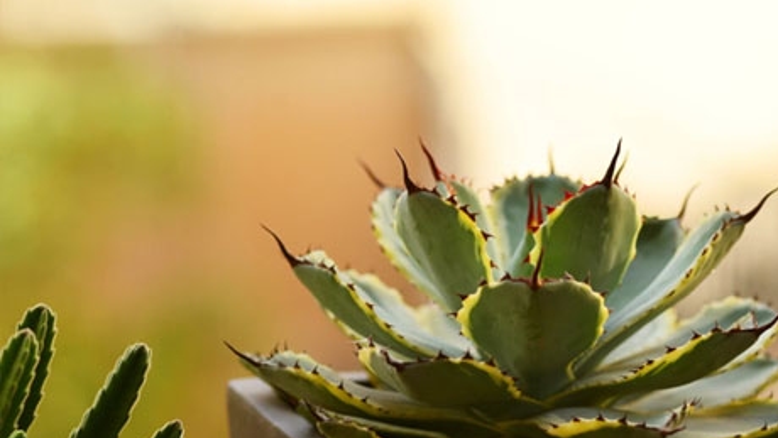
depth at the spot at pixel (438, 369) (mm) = 645
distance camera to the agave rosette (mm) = 655
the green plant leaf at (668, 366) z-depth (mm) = 657
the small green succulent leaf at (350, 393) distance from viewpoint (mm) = 668
